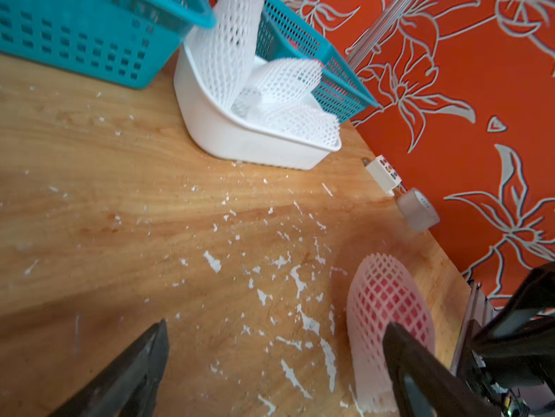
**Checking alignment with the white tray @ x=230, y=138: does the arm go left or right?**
left

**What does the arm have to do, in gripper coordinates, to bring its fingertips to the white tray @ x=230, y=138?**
left: 0.050m, up: 0.033m and forward: 0.187m

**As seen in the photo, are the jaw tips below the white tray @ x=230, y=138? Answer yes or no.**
yes

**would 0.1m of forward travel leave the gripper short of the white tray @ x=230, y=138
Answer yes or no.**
yes

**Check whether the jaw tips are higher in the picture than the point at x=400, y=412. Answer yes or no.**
yes

